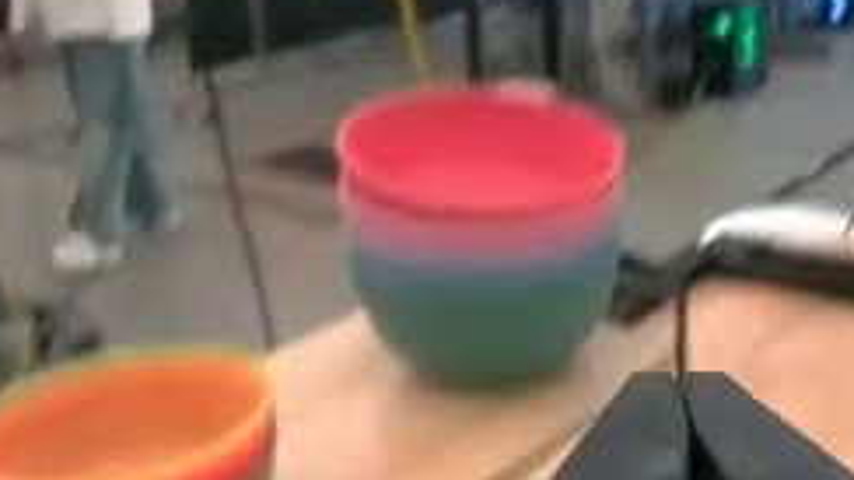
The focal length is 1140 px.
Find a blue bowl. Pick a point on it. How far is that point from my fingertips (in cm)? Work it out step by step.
Where the fingertips would meet: pixel (698, 427), depth ≈ 11.0 cm
Blue bowl: pixel (488, 324), depth ≈ 56.5 cm
Ahead = object depth - fingertip depth = 56.5 - 11.0 = 45.5 cm
Right of the fingertips ≈ -6.3 cm
Down from the fingertips ≈ 2.8 cm
Total distance = √(ahead² + right² + down²) = √(45.5² + (-6.3)² + 2.8²) = 46.0 cm
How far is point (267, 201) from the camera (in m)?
4.516
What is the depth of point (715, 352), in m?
1.001
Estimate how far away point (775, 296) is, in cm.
111.9
